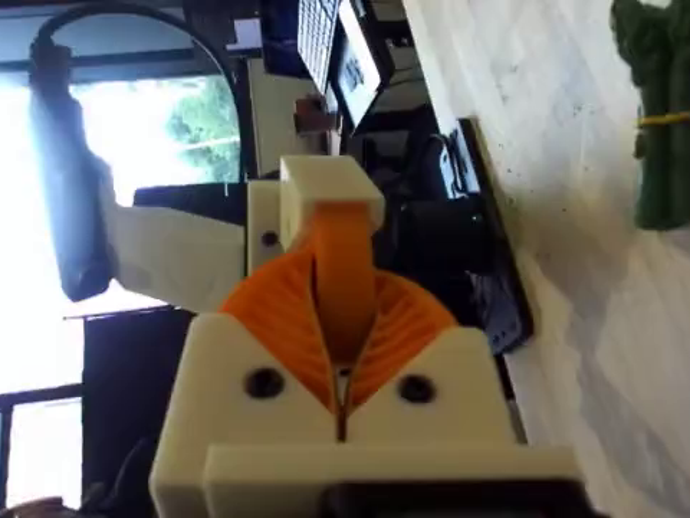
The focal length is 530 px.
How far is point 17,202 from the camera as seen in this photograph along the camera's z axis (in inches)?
102.56

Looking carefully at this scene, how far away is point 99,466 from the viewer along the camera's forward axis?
1798mm

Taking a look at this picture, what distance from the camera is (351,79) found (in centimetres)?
105.6

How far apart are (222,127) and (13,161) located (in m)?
1.101

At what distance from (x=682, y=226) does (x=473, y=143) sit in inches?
9.93

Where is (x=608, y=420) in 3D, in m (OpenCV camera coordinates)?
(0.156, 0.096, 0.318)

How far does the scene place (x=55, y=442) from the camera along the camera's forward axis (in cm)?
213.1

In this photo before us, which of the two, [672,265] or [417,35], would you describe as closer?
[672,265]

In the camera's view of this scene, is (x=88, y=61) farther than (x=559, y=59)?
Yes

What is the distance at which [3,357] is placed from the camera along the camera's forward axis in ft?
7.526

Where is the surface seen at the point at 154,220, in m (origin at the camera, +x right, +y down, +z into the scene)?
(-0.119, -0.024, 0.325)

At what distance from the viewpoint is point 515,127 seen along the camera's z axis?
1.293 feet

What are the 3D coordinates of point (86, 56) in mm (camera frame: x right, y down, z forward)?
(-1480, -1160, 2949)

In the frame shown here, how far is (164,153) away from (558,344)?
2.856 meters

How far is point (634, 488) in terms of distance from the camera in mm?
300

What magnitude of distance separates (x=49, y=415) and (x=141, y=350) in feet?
2.000

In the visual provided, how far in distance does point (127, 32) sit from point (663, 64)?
333.5cm

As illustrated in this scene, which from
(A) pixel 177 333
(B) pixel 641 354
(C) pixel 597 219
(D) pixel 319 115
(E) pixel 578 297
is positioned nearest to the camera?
(B) pixel 641 354

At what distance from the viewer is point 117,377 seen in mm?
1908

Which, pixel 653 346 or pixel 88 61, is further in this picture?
pixel 88 61

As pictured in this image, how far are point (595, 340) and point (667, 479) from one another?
0.266 feet

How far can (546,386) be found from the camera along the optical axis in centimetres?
38.9

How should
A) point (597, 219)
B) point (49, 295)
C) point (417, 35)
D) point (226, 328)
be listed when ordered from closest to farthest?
1. point (226, 328)
2. point (597, 219)
3. point (417, 35)
4. point (49, 295)
